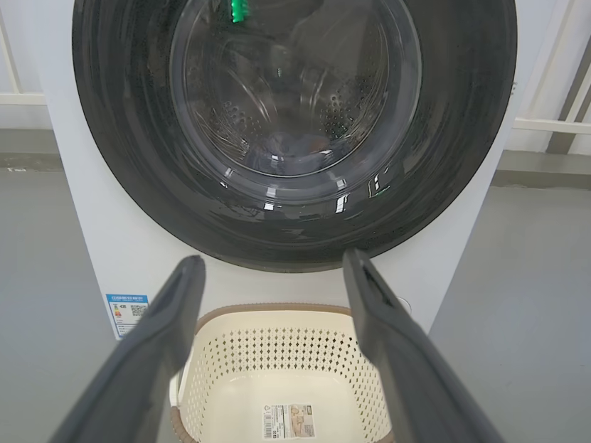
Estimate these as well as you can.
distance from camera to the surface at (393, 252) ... 54 centimeters
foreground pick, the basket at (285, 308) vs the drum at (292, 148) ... the drum
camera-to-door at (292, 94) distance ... 43 centimeters
